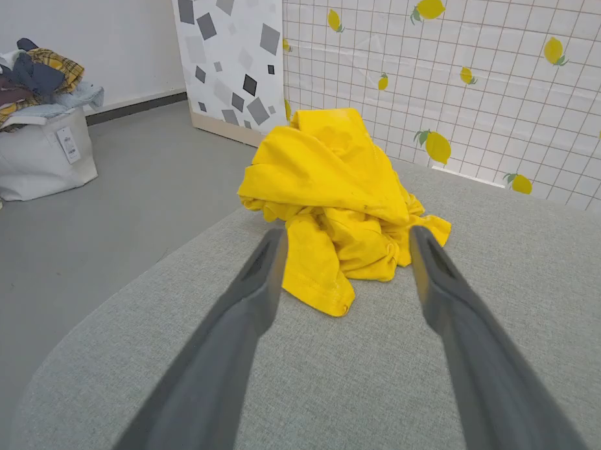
Query: Pixel [426, 210] is it farther from camera than pixel [386, 364]? True or false?
Result: true
Query: How far is pixel [362, 399] located from pixel [319, 155] (cm)? Just the number.
Result: 20.0
Query: pixel [262, 74] or pixel [319, 155] nearer to camera
Result: pixel [319, 155]
Query: Depth of pixel [588, 265] from the viewer (cm)? Just the number.
Result: 27.8
Query: What's the camera depth reading for pixel [362, 399] (cm)? Just the number.
Result: 19.9
